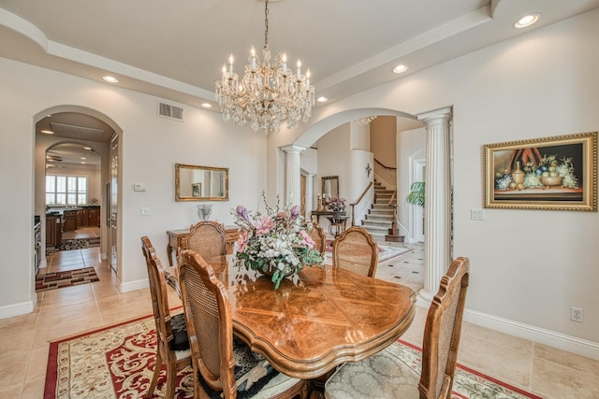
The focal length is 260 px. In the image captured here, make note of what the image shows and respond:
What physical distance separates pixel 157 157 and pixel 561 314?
16.6 ft

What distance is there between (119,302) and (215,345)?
10.0 feet

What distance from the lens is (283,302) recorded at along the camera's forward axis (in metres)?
1.48

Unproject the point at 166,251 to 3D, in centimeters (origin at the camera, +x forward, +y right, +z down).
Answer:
(402, -207, 81)

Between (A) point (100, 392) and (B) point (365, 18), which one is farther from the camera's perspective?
(B) point (365, 18)

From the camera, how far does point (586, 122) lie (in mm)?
2160

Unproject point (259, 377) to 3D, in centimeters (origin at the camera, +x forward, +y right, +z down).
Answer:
(127, -20, 88)

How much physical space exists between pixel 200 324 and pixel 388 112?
3.48 metres

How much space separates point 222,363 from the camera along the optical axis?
103 centimetres

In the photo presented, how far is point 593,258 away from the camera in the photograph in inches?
84.9

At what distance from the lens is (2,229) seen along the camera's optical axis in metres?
2.87

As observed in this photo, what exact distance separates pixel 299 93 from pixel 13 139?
3.28m

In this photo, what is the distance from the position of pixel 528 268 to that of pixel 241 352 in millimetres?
2677

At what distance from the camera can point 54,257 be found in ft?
18.7

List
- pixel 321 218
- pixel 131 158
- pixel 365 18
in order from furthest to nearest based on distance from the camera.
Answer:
pixel 321 218 → pixel 131 158 → pixel 365 18

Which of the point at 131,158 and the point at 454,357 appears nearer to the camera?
the point at 454,357

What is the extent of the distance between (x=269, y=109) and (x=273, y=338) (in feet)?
6.85

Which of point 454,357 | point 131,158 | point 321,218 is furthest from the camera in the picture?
point 321,218

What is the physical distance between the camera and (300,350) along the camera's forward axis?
3.38 ft

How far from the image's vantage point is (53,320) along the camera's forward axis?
2.81 metres

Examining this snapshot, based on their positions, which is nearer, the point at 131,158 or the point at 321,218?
the point at 131,158

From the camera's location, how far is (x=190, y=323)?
4.16ft

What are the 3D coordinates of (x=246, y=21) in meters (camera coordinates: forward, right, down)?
(2.49, -0.51, -1.71)
